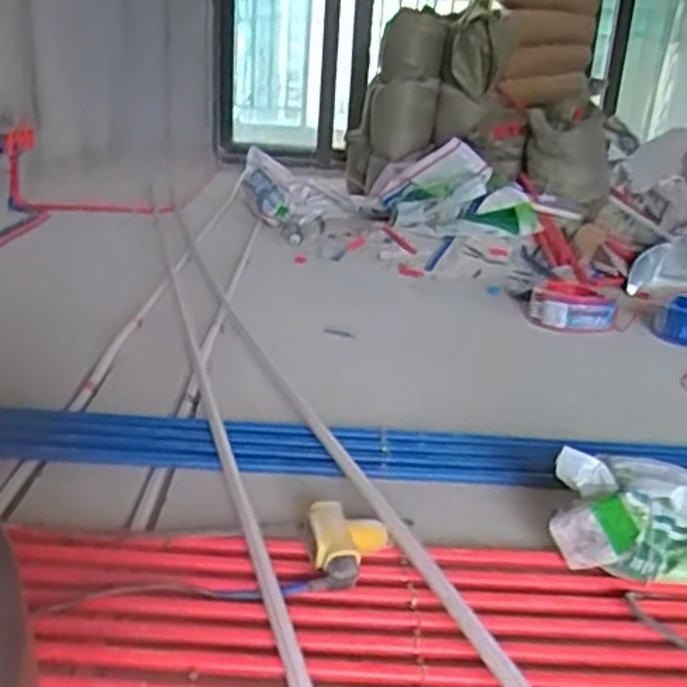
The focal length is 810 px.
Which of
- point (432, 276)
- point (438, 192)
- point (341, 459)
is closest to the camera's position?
point (341, 459)

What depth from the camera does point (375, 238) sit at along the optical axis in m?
2.793

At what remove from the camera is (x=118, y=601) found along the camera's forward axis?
0.841 metres

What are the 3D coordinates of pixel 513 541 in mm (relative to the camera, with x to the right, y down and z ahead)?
(223, 260, 1066)

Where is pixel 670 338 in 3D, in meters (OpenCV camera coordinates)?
(0.772, -0.011, 1.947)

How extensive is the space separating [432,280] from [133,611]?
173.7 cm

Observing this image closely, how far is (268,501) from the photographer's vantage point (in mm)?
1142

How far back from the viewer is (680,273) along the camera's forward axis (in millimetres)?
2446

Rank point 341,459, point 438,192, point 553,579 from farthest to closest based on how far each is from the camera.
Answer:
point 438,192 → point 341,459 → point 553,579

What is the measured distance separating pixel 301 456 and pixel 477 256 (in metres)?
1.592

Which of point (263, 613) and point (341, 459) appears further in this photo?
point (341, 459)

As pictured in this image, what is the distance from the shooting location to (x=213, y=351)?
5.976ft

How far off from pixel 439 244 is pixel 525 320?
50.5 cm

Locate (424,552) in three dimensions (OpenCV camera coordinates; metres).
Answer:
(0.092, 0.237, 0.916)

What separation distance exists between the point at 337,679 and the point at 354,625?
82mm

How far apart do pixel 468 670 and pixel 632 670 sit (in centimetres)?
17.1

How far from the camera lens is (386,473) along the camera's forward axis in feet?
4.011

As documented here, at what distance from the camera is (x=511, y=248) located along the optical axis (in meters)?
2.652

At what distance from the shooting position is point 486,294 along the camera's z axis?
2.352 meters

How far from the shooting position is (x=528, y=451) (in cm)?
120.7

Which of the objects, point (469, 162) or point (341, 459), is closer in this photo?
point (341, 459)

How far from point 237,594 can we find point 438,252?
1766 mm

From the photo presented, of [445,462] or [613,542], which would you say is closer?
[613,542]
